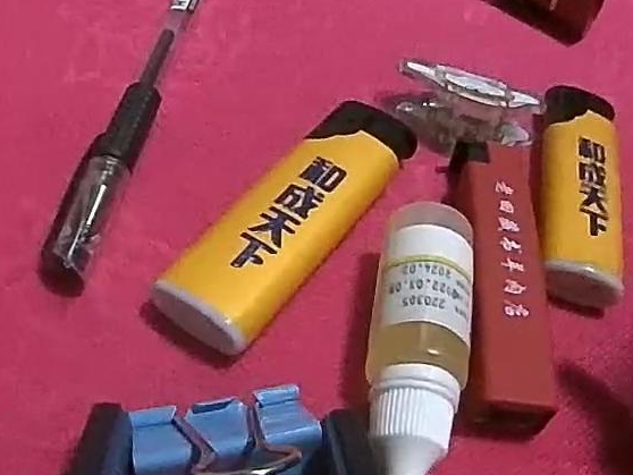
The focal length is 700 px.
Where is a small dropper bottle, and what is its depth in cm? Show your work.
Position in the image: (419, 322)
Edges: (368, 339), (471, 350)
Apparent size = √((471 − 368)² + (350 − 339)²) = 104 px
True size ≈ 2.0 cm
Distance from the camera = focal length × true size / apparent size = 700 × 2.0 / 104 = 13.5 cm
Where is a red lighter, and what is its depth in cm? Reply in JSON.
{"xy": [506, 288], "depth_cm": 14.1}
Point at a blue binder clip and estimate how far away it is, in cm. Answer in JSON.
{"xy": [226, 459], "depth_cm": 11.2}
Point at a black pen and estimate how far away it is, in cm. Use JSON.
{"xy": [135, 118], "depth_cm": 17.5}
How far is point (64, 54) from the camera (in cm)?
20.5
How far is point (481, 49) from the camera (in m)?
0.225
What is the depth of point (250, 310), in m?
0.136
